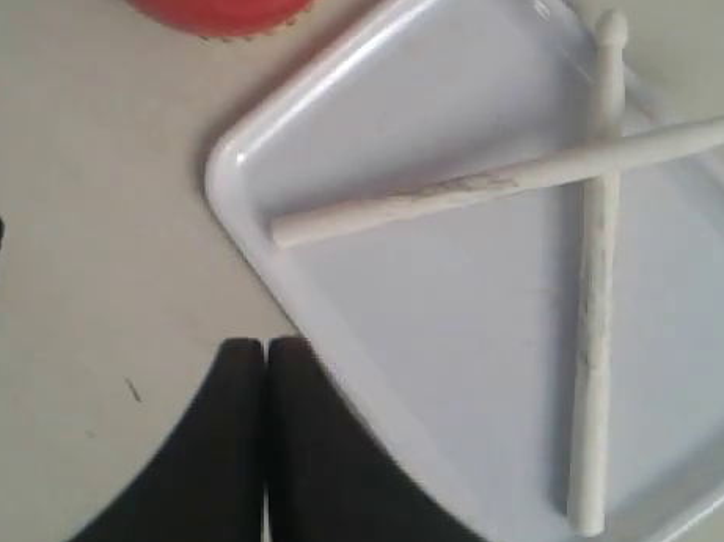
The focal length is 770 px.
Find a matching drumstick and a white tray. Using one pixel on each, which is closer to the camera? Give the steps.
Matching drumstick: at (591, 424), depth ≈ 34.6 cm
White tray: at (437, 318), depth ≈ 38.1 cm
Comparison: 34.6 < 38.1
Closer: matching drumstick
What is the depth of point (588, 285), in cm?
35.5
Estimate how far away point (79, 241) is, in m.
0.445
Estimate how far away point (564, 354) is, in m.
0.363
